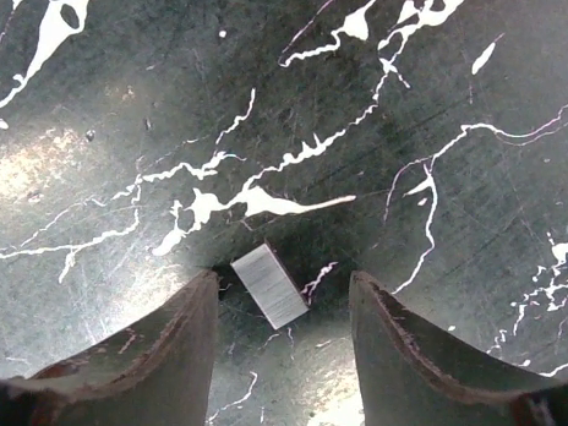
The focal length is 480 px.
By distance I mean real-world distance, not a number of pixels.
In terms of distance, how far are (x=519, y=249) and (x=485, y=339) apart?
3.2 centimetres

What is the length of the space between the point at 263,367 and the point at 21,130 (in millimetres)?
106

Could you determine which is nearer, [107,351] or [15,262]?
[107,351]

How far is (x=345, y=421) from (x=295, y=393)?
0.021 meters

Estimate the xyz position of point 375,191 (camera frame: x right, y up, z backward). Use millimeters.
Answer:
(28, 7, -149)

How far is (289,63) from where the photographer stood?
14.2cm

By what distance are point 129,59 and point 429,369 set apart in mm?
118

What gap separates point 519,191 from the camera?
0.492ft

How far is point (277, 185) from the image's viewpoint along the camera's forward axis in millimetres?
148

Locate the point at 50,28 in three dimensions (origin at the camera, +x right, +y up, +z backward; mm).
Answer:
(-67, 53, -139)

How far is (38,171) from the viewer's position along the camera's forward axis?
14.6 cm

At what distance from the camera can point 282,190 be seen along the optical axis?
5.84 inches

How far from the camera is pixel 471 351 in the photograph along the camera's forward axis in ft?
0.276

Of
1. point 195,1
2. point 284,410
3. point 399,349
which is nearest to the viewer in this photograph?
point 399,349

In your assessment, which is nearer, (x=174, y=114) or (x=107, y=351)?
(x=107, y=351)

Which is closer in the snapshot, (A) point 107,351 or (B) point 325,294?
(A) point 107,351

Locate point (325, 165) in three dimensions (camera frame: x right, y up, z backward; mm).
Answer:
(13, 14, -147)

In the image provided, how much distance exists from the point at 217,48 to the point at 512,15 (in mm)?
88

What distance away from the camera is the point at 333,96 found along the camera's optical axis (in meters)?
0.144

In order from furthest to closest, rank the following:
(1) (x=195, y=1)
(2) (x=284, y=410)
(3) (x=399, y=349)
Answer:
(2) (x=284, y=410) > (1) (x=195, y=1) > (3) (x=399, y=349)

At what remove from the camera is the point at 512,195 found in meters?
0.150

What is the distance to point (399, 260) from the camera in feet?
0.502

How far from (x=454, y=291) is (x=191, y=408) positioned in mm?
92
